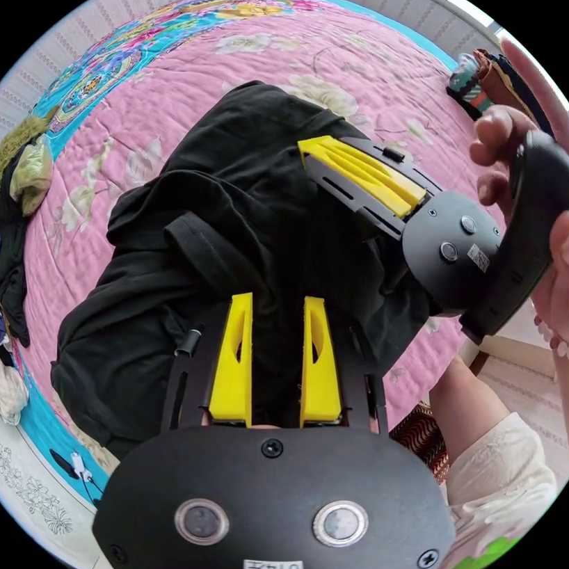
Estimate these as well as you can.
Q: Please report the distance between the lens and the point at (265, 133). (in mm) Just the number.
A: 215
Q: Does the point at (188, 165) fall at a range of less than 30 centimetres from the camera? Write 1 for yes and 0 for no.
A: 1
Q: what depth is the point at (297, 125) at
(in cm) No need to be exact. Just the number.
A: 21
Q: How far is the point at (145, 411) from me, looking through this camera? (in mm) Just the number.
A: 193
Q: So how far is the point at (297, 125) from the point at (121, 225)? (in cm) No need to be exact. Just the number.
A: 25
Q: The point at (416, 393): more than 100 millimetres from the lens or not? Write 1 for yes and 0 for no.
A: 1
